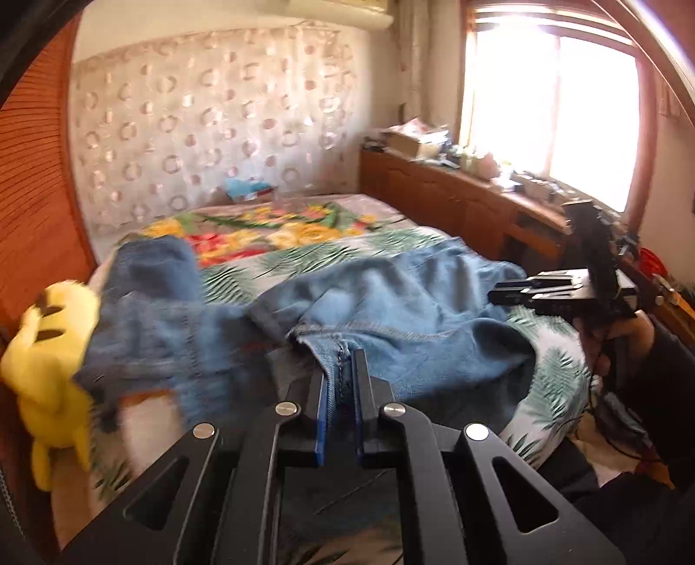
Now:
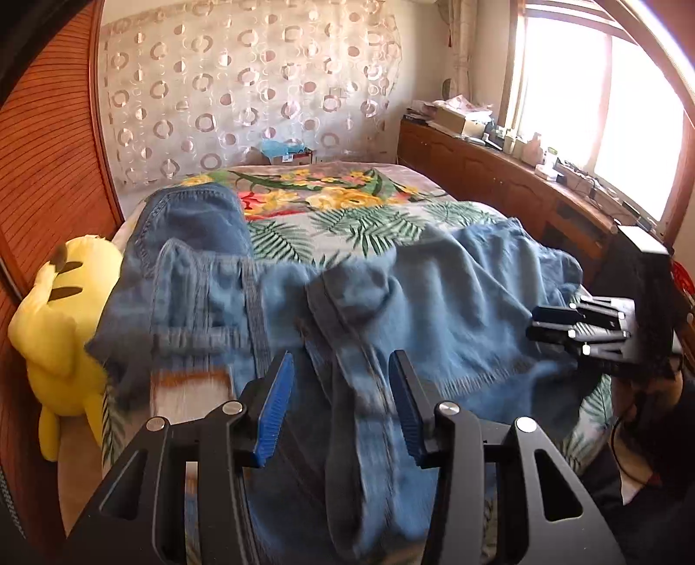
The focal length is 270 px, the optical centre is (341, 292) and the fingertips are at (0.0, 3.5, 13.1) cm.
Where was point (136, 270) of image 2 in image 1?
[109, 315]
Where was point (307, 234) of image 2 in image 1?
[255, 275]
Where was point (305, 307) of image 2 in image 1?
[239, 338]
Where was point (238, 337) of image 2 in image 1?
[184, 363]
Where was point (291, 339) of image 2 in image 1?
[227, 364]
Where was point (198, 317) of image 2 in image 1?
[152, 350]
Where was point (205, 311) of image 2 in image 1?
[157, 346]
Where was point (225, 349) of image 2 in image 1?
[174, 374]
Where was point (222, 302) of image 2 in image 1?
[170, 338]
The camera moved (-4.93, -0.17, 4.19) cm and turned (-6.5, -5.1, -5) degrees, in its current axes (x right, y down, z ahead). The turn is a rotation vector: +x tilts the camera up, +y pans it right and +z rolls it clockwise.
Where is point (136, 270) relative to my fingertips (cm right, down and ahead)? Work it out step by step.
Match in image 1: (109, 315)
Lens distortion: too large to triangulate
Estimated depth: about 21.2 cm
Right of the camera: about -20.7 cm
Down from the camera: about -2.2 cm
Offset = (right, down, depth) - fingertips = (-20.7, -2.2, 21.2) - (0.0, 3.5, 13.1) = (-20.7, -5.7, 8.1) cm
Would the fingertips close on that exact spot? no
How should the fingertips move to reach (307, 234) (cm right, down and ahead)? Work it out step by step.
Match in image 1: (255, 275)
Lens distortion: too large to triangulate
Estimated depth: about 35.9 cm
Right of the camera: about -4.7 cm
Down from the camera: about -7.9 cm
Offset = (right, down, depth) - fingertips = (-4.7, -7.9, 35.9) - (0.0, 3.5, 13.1) = (-4.7, -11.4, 22.8) cm
Would the fingertips close on that exact spot? no
